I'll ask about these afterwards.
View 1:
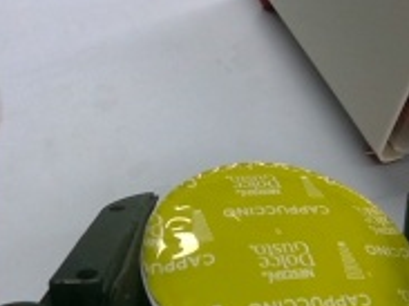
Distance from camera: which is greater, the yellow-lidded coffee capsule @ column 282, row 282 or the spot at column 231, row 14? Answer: the spot at column 231, row 14
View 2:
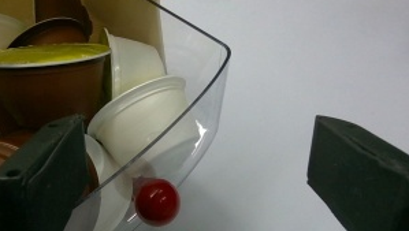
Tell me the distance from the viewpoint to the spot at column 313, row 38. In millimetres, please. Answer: 379 millimeters
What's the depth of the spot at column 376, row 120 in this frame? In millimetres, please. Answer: 296 millimeters
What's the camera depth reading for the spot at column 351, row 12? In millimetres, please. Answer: 413 millimeters
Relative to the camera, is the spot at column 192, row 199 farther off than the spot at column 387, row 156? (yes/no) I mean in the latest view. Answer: yes
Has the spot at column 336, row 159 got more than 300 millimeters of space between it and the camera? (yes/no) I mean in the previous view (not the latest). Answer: no
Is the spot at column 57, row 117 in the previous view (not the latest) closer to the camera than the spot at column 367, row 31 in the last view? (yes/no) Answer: yes
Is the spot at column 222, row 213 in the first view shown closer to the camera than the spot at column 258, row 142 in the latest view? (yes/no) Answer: yes
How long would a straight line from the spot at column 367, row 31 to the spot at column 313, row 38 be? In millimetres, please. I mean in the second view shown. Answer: 67 millimeters
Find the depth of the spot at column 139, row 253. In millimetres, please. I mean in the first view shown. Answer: 88 millimeters
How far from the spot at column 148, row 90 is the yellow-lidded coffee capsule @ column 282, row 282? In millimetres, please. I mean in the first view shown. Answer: 179 millimeters
